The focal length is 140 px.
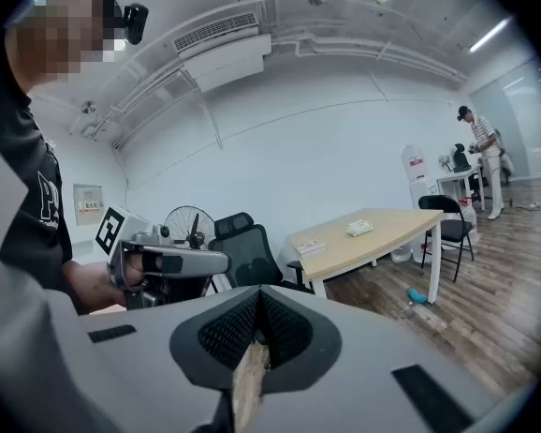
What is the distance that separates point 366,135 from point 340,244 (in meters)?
1.724

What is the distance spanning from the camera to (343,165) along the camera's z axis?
1.631 meters

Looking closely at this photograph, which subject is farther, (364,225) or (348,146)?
(348,146)

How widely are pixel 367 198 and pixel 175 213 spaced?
232.3cm

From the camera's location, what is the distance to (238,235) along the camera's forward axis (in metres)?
1.276

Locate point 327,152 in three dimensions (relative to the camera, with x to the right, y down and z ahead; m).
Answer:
(0.713, -0.803, 1.632)

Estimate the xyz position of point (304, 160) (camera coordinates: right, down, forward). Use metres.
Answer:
(0.420, -0.681, 1.649)

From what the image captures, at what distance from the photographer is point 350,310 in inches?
2.70

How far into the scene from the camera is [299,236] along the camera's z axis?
56.40 inches

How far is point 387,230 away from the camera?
76.4 centimetres

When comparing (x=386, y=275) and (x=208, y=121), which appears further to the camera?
(x=208, y=121)

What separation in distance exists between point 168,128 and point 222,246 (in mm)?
2024

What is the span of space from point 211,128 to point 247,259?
5.680 feet

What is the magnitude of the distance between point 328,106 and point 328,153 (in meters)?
0.727

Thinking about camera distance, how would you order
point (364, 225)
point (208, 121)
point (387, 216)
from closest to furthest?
point (364, 225)
point (387, 216)
point (208, 121)

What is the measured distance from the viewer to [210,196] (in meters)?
1.722

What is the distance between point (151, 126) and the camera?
1670 millimetres

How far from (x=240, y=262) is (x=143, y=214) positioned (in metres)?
1.906

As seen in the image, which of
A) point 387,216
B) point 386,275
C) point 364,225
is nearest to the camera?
point 364,225

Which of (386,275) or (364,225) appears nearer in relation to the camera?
(364,225)

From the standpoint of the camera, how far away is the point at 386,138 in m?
1.583

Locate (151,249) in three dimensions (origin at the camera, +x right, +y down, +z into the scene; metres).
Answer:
(-0.134, 0.037, 0.128)

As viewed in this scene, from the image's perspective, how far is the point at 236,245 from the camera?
4.072 feet
